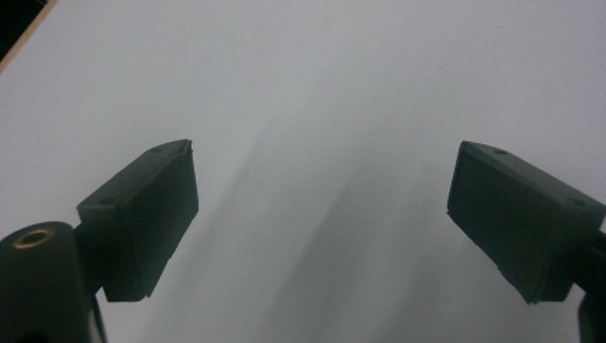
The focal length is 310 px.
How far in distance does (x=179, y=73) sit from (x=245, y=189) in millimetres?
100

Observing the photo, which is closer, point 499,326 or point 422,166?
point 499,326

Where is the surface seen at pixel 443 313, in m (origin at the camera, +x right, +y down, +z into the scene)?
(0.052, 0.053, 0.115)

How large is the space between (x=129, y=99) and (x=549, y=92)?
0.239m

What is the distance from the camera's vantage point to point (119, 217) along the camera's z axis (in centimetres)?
6.4

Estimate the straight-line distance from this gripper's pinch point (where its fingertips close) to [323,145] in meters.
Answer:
0.044

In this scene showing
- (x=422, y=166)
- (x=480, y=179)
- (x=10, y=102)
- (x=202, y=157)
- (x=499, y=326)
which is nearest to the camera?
(x=480, y=179)

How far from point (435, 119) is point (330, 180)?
0.177ft

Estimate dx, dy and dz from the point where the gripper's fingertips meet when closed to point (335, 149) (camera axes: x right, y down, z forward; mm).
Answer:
(11, -6, 41)

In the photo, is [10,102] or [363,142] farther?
[10,102]

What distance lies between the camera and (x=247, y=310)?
140 millimetres

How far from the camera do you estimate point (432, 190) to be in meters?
0.129

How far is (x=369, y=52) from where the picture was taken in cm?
15.8

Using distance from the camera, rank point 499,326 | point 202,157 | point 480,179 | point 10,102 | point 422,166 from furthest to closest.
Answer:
point 10,102
point 202,157
point 422,166
point 499,326
point 480,179

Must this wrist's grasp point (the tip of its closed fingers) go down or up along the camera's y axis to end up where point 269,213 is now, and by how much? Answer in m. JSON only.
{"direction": "down", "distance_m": 0.025}

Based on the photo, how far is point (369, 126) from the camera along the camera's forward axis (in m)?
0.145

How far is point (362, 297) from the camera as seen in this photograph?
4.95 inches

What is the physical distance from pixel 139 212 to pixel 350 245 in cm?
8.9

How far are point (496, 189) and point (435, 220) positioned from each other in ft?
0.157

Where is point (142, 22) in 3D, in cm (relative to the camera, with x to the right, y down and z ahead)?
(-12.5, -11.6, 23.9)

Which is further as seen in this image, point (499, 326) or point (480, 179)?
point (499, 326)

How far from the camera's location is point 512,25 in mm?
139

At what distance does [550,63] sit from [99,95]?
10.78 inches

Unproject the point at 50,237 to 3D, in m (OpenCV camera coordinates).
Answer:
(-0.051, 0.013, 0.062)

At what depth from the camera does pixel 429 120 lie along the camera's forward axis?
138mm

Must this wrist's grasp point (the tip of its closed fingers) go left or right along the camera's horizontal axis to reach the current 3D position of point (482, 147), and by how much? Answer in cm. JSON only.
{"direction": "right", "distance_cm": 4.7}

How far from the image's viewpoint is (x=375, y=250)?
0.424 feet
